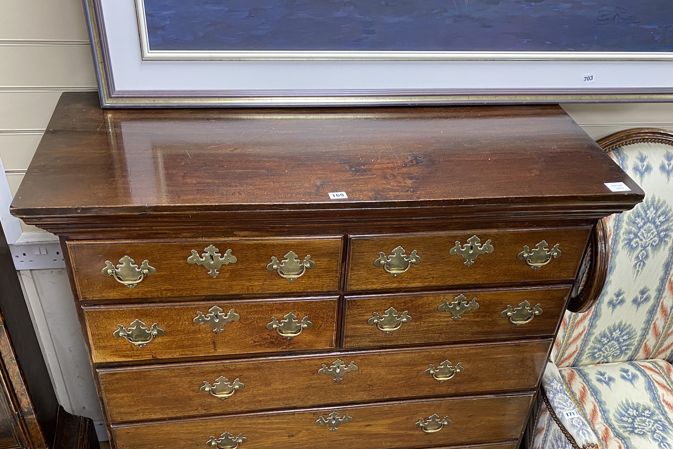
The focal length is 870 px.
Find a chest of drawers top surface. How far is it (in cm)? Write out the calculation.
Location: (310, 166)
Opposite edges: (30, 170), (616, 166)
Span in the image = sqrt((616 - 30)**2 + (170 - 166)**2) = 586 px
Physical span ~ 109.2 cm
Depth = focal length * physical span / span in the image = 870 * 109.2 / 586 = 162.1 cm
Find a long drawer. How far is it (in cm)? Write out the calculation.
Location: (318, 380)
Opposite edges: (105, 394), (546, 359)
Span in the image = sqrt((546 - 105)**2 + (394 - 359)**2) = 442 px
Physical span ~ 91.4 cm
Depth = focal length * physical span / span in the image = 870 * 91.4 / 442 = 179.9 cm
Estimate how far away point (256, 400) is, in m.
1.794
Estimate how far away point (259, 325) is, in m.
1.667
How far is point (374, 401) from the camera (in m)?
1.870
